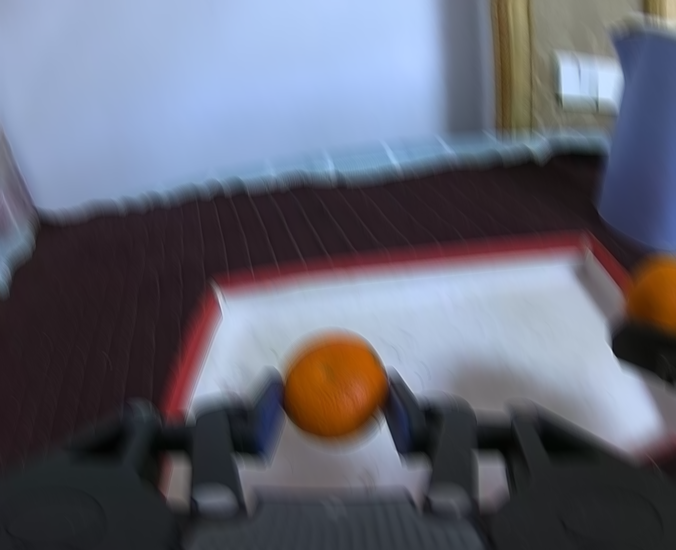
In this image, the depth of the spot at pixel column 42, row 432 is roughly twenty-three centimetres.
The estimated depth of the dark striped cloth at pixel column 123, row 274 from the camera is forty centimetres.
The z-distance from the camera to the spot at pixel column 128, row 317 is thirty-four centimetres.
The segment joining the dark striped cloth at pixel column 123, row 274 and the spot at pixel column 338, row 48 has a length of sixty centimetres.
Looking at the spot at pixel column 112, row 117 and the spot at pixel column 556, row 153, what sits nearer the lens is the spot at pixel column 556, row 153.
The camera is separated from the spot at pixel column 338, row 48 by seventy-one centimetres.
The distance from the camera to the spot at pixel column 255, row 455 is ten centimetres.
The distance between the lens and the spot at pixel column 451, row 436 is eight centimetres.
